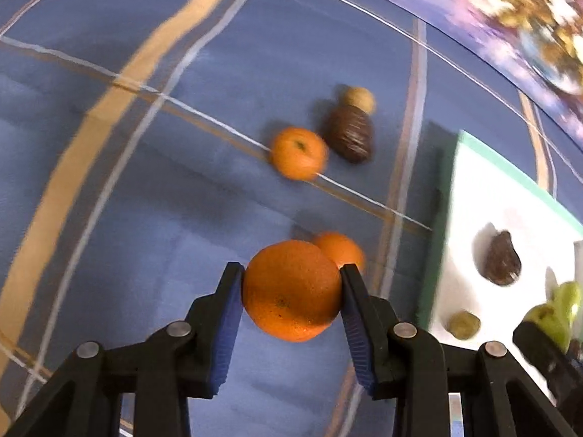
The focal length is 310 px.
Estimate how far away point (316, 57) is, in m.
0.260
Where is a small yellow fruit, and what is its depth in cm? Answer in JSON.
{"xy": [357, 96], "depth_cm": 23.3}
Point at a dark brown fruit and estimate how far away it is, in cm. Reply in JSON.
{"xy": [503, 265], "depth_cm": 20.2}
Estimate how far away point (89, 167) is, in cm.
17.8
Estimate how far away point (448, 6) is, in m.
0.318
